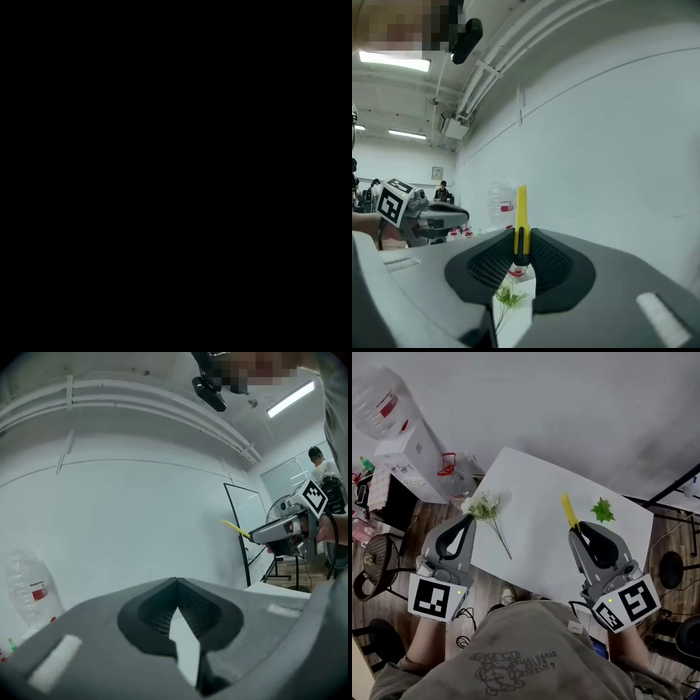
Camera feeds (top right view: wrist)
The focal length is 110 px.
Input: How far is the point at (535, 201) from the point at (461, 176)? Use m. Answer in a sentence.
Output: The point at (535, 201) and the point at (461, 176) are 2.92 m apart.
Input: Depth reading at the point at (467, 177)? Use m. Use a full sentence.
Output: The distance from the camera to the point at (467, 177) comes out to 2.63 m.
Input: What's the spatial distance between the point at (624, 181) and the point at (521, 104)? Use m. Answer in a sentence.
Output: A string stretched from the point at (624, 181) to the point at (521, 104) would measure 1.35 m.
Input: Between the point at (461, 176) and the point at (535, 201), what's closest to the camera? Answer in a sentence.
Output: Of the point at (461, 176) and the point at (535, 201), the one in front from the camera's view is the point at (535, 201).
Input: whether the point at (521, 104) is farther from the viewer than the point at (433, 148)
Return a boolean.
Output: False
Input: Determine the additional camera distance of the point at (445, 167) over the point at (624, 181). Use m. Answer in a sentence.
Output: Along the optical axis, the point at (445, 167) is offset behind the point at (624, 181) by 3.45 m.
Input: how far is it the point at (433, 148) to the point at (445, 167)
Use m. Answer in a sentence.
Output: A string stretched from the point at (433, 148) to the point at (445, 167) would measure 0.92 m.
